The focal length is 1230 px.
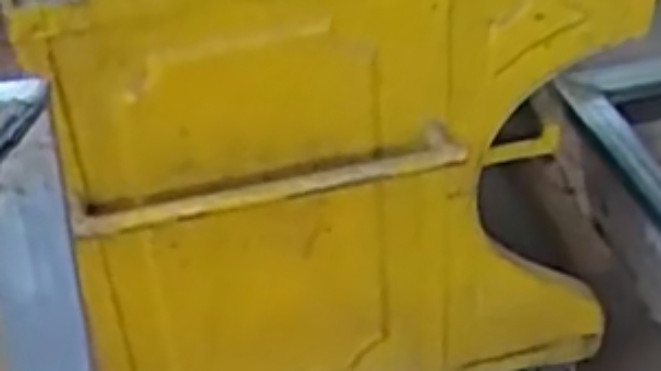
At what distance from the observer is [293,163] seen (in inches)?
48.56

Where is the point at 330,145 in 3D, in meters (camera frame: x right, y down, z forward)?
(0.000, -0.040, 1.235)

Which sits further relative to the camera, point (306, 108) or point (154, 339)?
point (154, 339)

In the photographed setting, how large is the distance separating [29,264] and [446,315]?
715 mm

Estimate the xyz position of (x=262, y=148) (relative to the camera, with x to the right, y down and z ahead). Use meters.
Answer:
(-0.067, -0.037, 1.219)

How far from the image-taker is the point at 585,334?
5.023 ft

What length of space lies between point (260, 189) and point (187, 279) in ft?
0.54

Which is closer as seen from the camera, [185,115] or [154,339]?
[185,115]

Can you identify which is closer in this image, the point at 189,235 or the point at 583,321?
the point at 189,235

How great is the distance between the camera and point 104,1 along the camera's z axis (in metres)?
1.07

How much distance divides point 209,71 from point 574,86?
936mm

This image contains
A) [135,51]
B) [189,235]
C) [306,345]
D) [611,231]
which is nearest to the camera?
[135,51]

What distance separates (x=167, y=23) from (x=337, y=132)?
0.711ft

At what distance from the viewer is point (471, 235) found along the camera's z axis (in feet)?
4.61

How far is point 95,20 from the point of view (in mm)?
1077

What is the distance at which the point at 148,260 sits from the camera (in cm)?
128.2

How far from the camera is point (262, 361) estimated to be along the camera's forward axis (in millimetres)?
1441

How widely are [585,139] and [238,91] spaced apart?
818 mm

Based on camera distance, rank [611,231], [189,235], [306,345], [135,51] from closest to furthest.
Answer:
[135,51]
[189,235]
[306,345]
[611,231]

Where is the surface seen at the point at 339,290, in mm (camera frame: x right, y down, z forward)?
(10, 119, 1390)

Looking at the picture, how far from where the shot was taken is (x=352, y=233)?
1.32 metres

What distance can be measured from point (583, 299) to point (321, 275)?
0.36 m

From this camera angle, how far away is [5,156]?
81.2cm
